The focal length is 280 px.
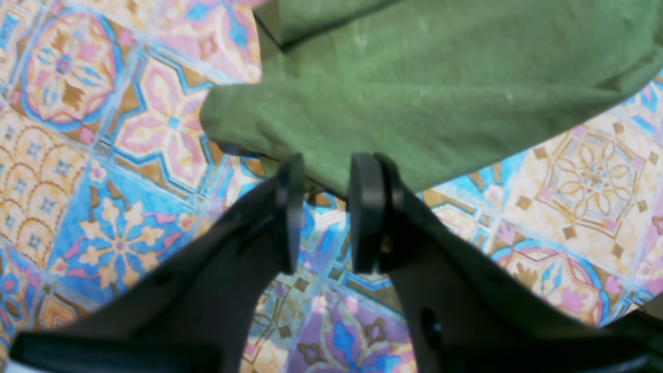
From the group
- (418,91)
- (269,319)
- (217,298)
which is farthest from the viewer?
(269,319)

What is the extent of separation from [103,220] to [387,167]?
0.664 ft

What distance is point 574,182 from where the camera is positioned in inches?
7.01

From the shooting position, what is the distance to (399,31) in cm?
17.5

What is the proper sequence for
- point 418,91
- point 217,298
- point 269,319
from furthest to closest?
point 269,319 → point 418,91 → point 217,298

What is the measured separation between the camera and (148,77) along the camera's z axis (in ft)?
0.625

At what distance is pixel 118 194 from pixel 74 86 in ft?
0.268

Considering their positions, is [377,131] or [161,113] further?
[161,113]

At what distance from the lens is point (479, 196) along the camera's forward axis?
181 millimetres

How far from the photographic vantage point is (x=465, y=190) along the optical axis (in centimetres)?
18.1

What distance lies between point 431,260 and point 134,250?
20.1 cm

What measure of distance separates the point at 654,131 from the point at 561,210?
79 mm

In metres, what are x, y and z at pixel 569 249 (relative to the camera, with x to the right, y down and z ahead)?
(0.149, 0.039, 0.178)

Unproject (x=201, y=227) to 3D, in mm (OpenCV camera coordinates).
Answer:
(-90, 25, 188)

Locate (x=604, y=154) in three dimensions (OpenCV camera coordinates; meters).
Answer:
(0.171, -0.023, 0.177)

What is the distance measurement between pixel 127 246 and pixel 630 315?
1.088ft

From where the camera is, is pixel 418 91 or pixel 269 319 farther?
pixel 269 319

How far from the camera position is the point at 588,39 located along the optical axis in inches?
6.49

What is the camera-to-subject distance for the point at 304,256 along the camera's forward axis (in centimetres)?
18.6

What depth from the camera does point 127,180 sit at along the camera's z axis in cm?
19.0

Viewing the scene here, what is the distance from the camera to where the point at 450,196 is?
0.596 ft

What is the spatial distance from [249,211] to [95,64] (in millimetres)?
199
